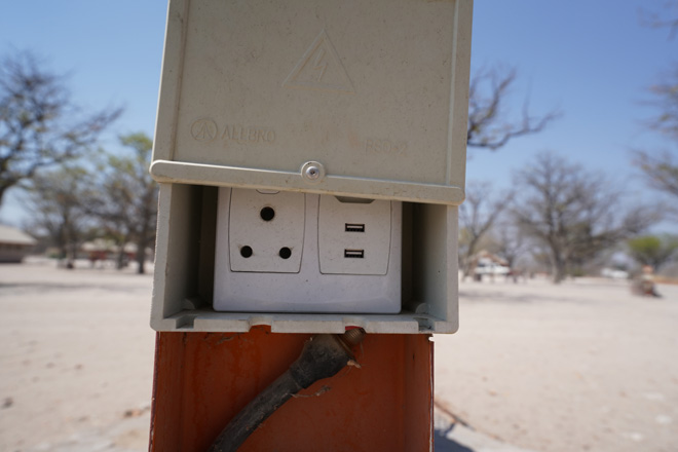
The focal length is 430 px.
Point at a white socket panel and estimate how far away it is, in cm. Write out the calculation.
Pixel: (307, 253)
Edges: (217, 247), (400, 259)
Apparent size = sqrt((400 - 217)^2 + (259 - 247)^2) = 183 px
True size ≈ 11.9 cm
Distance = focal length * true size / apparent size = 430 * 11.9 / 183 = 28.0 cm
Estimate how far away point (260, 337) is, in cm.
33.3
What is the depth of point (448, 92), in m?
0.262
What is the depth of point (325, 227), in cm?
28.4
